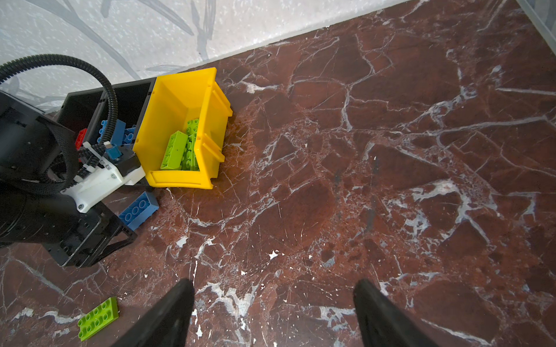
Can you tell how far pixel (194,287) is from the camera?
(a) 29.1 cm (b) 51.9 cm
a
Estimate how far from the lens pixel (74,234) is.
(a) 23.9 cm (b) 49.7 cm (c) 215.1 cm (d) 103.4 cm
a
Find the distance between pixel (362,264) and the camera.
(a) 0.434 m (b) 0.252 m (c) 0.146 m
b
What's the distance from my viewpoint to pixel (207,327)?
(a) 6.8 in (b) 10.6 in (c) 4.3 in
b
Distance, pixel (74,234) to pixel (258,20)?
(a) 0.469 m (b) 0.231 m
a
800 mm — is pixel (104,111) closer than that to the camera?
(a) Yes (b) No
a
